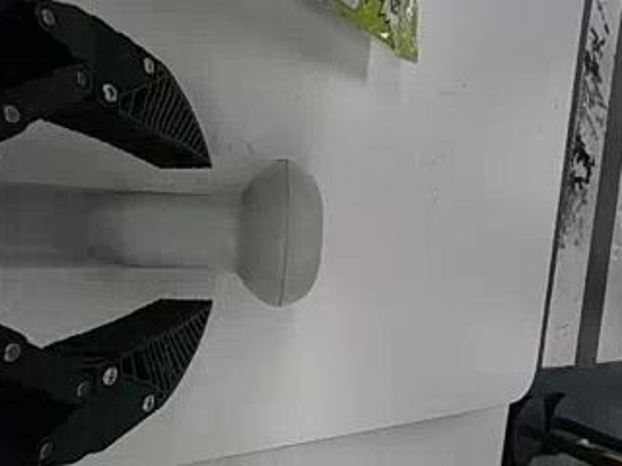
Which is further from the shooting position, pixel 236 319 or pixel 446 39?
pixel 446 39

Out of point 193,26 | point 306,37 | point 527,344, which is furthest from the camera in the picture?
point 527,344

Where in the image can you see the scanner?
[280, 233]

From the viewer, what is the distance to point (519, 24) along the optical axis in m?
0.386

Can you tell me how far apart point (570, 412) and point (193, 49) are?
2.768m

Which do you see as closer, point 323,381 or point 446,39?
point 323,381

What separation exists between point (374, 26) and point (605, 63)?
2727 millimetres

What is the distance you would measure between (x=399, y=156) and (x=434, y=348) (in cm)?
16.3

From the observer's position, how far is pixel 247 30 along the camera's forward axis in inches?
9.18

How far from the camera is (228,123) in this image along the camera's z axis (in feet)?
0.760

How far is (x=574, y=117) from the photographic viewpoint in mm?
2065

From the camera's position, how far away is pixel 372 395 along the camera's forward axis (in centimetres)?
30.8

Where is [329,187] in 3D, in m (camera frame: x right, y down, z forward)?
(0.012, -0.029, 0.272)

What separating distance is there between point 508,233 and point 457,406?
0.556 ft

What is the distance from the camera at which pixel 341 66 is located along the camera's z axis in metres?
0.271

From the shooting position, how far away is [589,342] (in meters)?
2.367

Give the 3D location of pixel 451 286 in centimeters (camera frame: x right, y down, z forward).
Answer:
(12.1, 4.6, 35.2)

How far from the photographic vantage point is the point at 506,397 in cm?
41.7
